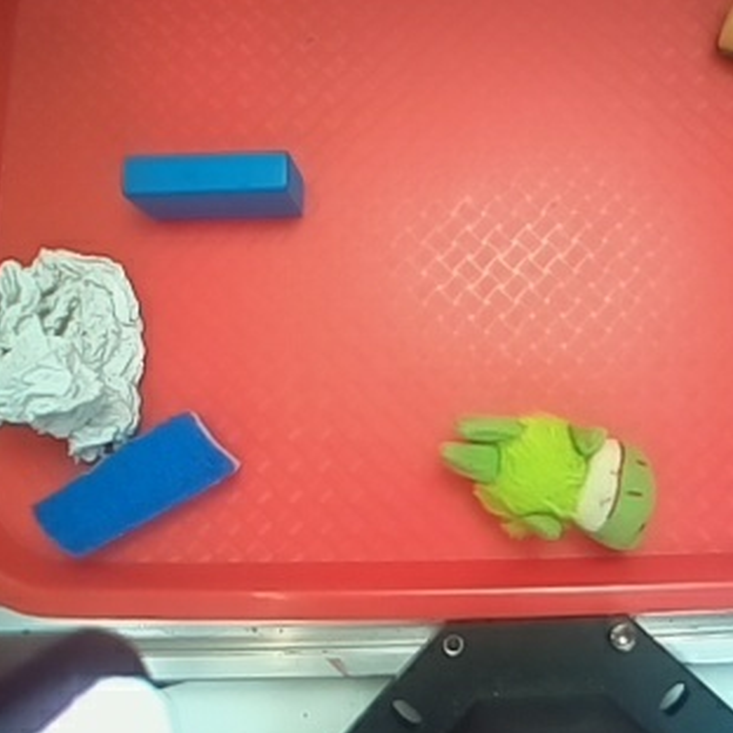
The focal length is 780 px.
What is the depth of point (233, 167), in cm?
26.9
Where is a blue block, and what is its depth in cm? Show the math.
Location: (172, 463)
Edges: (46, 532), (213, 440)
Size in pixels = √((213 - 46)² + (532 - 440)²) = 191 px
Physical size ≈ 6.9 cm
Distance from the camera = focal length × physical size / size in pixels = 780 × 6.9 / 191 = 28.2 cm
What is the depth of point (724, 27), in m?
0.295
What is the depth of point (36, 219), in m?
0.299
